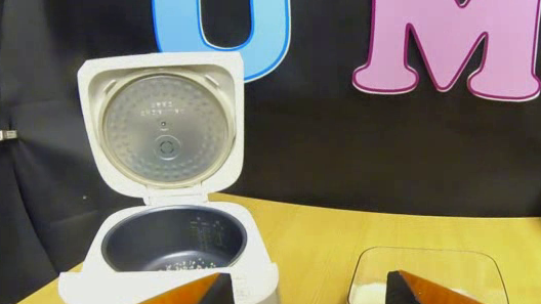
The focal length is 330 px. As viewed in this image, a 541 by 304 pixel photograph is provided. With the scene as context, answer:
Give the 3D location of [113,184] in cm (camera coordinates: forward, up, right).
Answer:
(50.5, -6.4, -26.4)

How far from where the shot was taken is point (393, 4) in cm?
46.9

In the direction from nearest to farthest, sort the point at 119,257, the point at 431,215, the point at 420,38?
1. the point at 119,257
2. the point at 420,38
3. the point at 431,215

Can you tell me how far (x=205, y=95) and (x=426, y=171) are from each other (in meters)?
0.464

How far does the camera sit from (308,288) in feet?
1.729

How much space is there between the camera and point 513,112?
48.9cm

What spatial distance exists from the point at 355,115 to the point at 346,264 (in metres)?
0.328

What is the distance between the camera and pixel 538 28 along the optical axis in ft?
1.288

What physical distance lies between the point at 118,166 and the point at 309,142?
373 mm

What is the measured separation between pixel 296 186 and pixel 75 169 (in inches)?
24.75

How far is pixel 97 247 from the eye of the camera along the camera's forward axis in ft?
1.301

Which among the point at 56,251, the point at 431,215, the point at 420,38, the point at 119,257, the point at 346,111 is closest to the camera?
the point at 119,257

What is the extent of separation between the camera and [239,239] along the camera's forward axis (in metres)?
0.474

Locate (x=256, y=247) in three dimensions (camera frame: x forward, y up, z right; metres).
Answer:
(0.422, -0.144, -0.021)

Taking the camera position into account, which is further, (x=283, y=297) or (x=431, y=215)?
(x=431, y=215)

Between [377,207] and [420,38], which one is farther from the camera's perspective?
[377,207]

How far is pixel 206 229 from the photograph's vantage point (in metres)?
0.535

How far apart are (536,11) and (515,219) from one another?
0.547m

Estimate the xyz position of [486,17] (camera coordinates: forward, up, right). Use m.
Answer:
(0.423, 0.257, 0.358)

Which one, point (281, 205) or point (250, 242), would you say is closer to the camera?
point (250, 242)

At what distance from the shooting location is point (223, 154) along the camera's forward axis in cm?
52.3

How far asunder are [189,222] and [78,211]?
0.537 meters

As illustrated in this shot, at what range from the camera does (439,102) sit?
0.534 m
